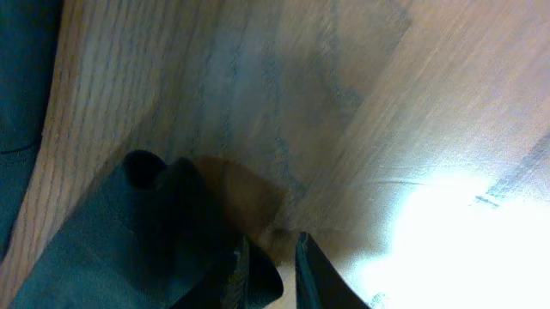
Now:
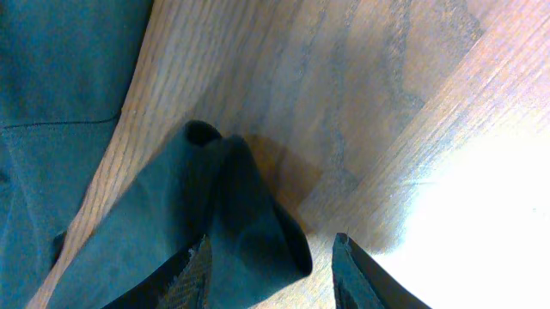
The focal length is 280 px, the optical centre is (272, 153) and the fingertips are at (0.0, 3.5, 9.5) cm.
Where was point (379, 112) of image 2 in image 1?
[318, 113]
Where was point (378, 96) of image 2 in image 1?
[316, 96]
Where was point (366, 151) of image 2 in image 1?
[310, 155]
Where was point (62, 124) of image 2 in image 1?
out of view
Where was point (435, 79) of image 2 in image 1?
[370, 74]
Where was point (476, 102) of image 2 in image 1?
[412, 94]
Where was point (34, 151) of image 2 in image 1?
out of view
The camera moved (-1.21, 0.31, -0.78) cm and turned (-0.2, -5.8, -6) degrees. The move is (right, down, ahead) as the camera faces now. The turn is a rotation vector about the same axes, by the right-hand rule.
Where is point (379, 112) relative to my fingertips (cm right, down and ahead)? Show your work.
Match in image 1: (318, 113)
Lens distortion: small
With the camera's turn undone = (318, 113) rotated by (0.2, 5.8, 6) degrees = (352, 118)
Disparity in x = 352 − 379 = -27 px
Pixels from centre = 352 − 272 = 80 px
Depth = (focal length × move right − pixels from centre × move ahead) ÷ disparity = (280 × (-1.21) − 80 × (-0.78)) ÷ (-27) = (-338.8 − (-62.4)) ÷ (-27) = -276.4 ÷ (-27) = 10.2 cm
Right of the camera = (x − centre x) × depth ÷ focal length = (379 − 272) × 10.2 ÷ 280 = 3.9 cm
Down from the camera = (y − centre y) × depth ÷ focal length = (112 − 153) × 10.2 ÷ 280 = -1.5 cm
Offset = (right, down, depth) − fingertips = (3.9, -1.5, 10.2) − (0.0, 3.5, 9.5) = (3.9, -5.0, 0.7) cm
Would closing now pinch that exact spot? no
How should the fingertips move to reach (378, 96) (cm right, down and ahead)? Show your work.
Match in image 1: (316, 96)
Lens distortion: small
With the camera's turn undone = (316, 96) rotated by (0.2, 5.8, 6) degrees = (352, 100)
Disparity in x = 352 − 378 = -26 px
Pixels from centre = 352 − 272 = 80 px
Depth = (focal length × move right − pixels from centre × move ahead) ÷ disparity = (280 × (-1.21) − 80 × (-0.78)) ÷ (-26) = (-338.8 − (-62.4)) ÷ (-26) = -276.4 ÷ (-26) = 10.6 cm
Right of the camera = (x − centre x) × depth ÷ focal length = (378 − 272) × 10.6 ÷ 280 = 4.0 cm
Down from the camera = (y − centre y) × depth ÷ focal length = (96 − 153) × 10.6 ÷ 280 = -2.2 cm
Offset = (right, down, depth) − fingertips = (4.0, -2.2, 10.6) − (0.0, 3.5, 9.5) = (4.0, -5.7, 1.1) cm
Would closing now pinch that exact spot? no
